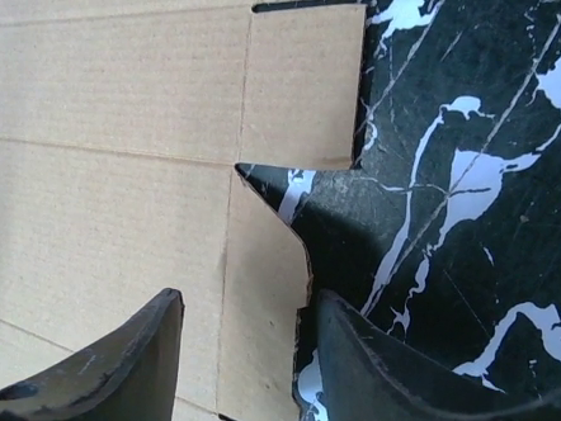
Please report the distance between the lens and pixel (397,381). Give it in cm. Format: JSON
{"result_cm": 7.9}
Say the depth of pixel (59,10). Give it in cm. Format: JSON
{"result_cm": 20.0}
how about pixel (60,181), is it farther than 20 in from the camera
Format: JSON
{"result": false}
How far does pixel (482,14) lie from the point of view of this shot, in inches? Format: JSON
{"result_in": 4.9}
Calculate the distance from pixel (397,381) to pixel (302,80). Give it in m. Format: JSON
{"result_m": 0.097}
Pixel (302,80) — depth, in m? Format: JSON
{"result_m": 0.149}
